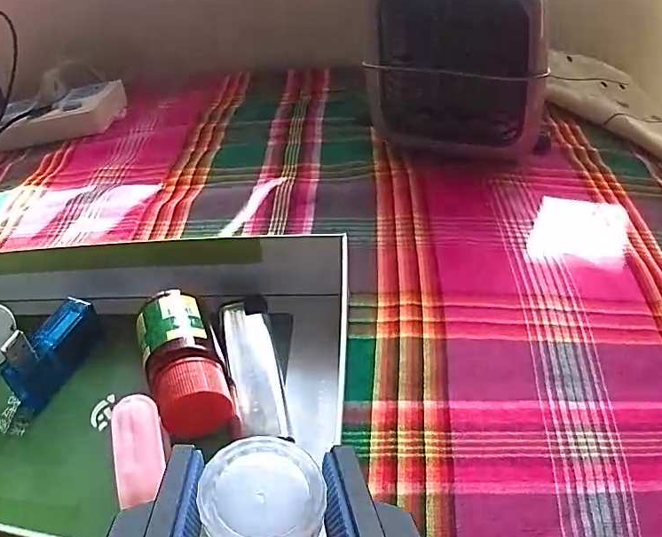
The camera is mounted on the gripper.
point x=360, y=517 or point x=563, y=291 in front = Point x=360, y=517.
point x=259, y=206 or point x=432, y=315 in front = Point x=432, y=315.
point x=376, y=48 or point x=228, y=290 in front = Point x=228, y=290.
